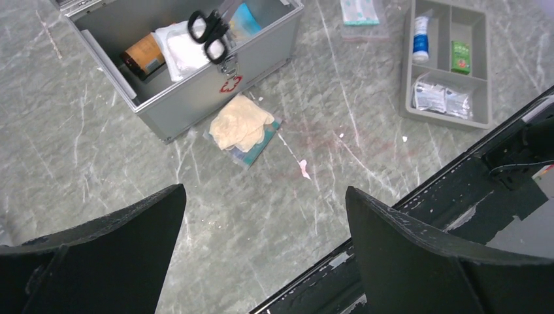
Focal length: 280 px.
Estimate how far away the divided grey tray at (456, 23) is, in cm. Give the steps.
Physical size ≈ 15.0 cm
Edges: (402, 61), (489, 67)
Size in pixels = √((489 - 402)² + (67 - 61)²) = 87 px
Distance from the camera = focal length · physical size / size in pixels = 280 · 15.0 / 87 = 48.3 cm
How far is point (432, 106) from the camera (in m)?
0.463
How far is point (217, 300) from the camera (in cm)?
37.6
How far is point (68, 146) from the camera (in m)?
0.412
